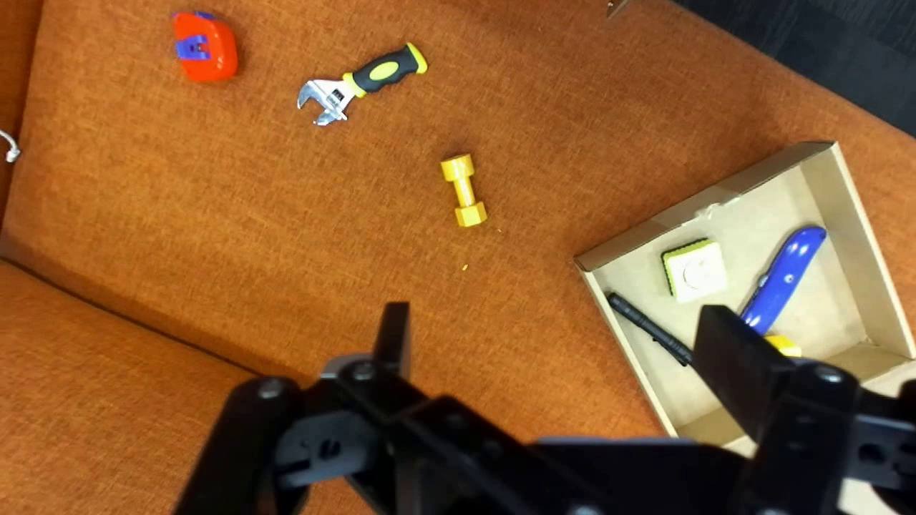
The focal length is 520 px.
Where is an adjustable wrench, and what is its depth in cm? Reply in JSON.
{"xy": [402, 63], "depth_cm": 49.3}
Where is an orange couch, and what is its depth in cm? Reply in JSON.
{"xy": [230, 226], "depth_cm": 57.0}
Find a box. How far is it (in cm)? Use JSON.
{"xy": [841, 320], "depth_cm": 55.5}
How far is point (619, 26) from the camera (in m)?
0.499
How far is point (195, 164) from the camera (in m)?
0.555
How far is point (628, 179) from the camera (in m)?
0.528
